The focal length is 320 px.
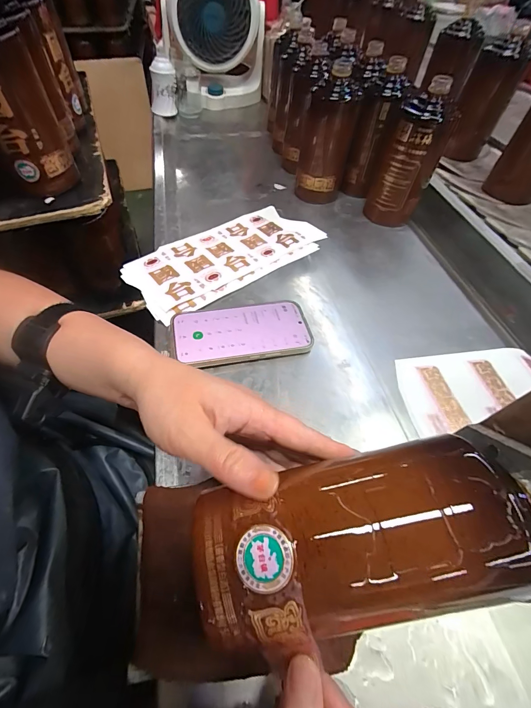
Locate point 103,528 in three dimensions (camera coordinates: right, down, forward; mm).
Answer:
(-137, 143, 269)

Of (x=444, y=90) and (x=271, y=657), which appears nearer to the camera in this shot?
(x=271, y=657)

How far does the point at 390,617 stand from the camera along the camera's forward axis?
0.175 metres

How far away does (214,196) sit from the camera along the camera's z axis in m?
0.556

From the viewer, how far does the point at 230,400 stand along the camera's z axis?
0.673ft

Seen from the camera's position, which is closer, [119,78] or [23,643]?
[23,643]

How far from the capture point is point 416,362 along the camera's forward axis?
387 mm

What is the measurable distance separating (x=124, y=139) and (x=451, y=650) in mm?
1948

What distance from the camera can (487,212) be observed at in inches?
21.25

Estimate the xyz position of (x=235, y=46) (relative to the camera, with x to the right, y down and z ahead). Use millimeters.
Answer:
(-73, -698, 682)

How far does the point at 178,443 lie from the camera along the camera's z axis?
0.190m

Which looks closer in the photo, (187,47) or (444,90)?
(444,90)

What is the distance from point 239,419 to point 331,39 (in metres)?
0.778

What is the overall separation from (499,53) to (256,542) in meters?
0.793

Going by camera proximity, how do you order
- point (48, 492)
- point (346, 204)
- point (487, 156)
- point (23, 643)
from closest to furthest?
point (23, 643), point (48, 492), point (346, 204), point (487, 156)

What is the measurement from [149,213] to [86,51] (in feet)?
2.276

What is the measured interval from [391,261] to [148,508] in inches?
17.64

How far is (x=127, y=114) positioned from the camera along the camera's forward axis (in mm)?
1406

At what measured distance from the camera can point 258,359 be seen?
36.2 centimetres

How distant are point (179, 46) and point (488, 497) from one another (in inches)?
37.57

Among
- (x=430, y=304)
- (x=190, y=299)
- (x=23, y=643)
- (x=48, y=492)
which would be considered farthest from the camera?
(x=430, y=304)

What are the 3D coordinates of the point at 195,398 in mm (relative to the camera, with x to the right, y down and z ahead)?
(-45, 26, 200)

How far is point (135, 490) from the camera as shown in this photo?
1.222 feet
